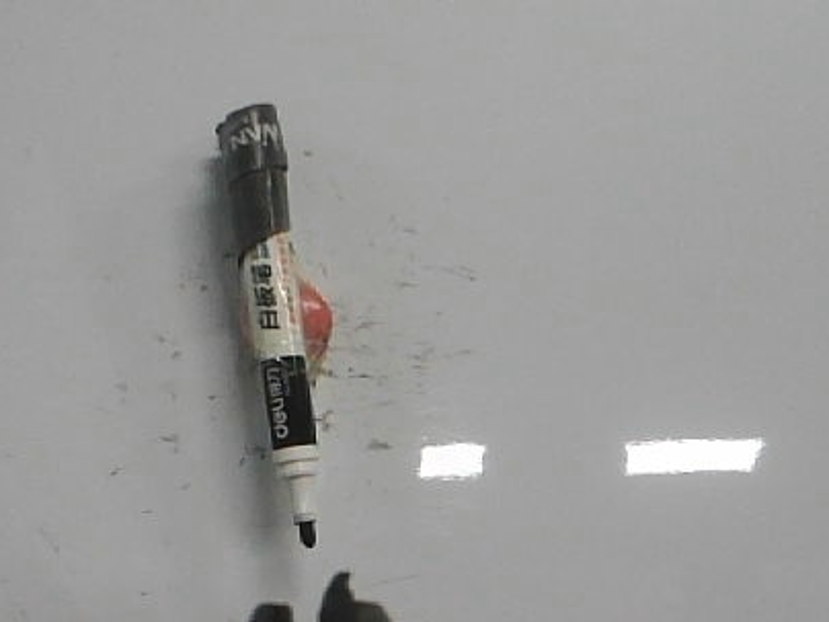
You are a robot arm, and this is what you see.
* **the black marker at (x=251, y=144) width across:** 17 mm
